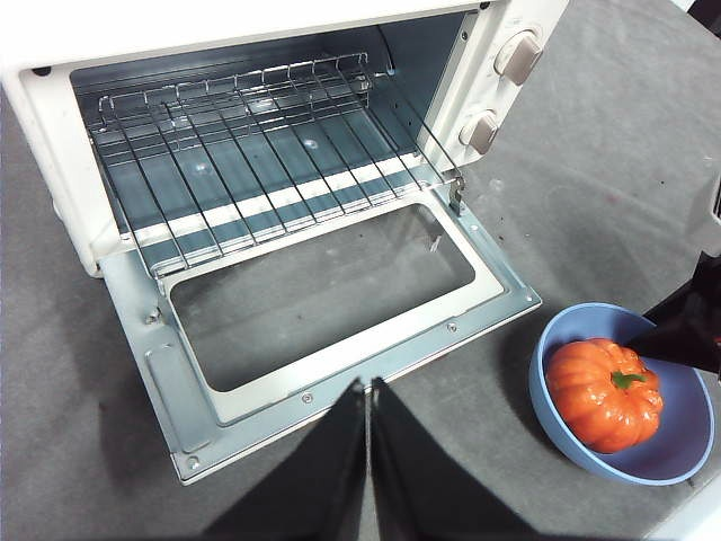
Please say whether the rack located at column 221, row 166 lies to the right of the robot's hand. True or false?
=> False.
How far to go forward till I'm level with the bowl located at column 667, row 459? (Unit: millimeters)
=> 195 millimeters.
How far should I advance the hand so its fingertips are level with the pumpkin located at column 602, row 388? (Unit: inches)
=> 8.1 inches.
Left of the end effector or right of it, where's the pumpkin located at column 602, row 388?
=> Right.
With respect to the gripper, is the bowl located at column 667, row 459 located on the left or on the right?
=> Right.
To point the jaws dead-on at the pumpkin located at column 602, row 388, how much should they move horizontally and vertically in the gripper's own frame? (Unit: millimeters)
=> 164 millimeters right; 134 millimeters down.
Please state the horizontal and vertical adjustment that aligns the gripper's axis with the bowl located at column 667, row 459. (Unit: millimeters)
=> 215 millimeters right; 187 millimeters down.
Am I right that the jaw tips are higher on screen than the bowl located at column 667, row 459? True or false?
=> True.
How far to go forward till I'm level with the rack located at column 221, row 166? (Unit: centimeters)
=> 34.6 centimeters.
